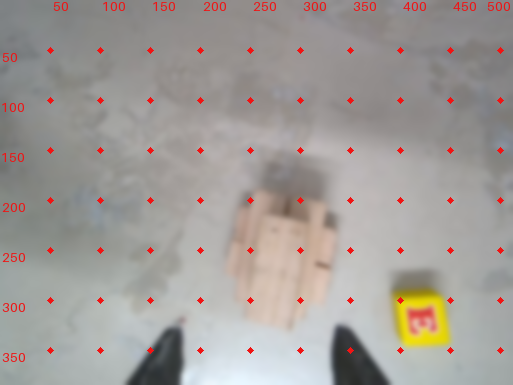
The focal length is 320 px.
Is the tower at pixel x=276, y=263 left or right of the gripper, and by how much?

Right: 1.3 centimeters

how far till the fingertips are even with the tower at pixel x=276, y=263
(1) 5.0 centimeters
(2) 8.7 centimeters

2

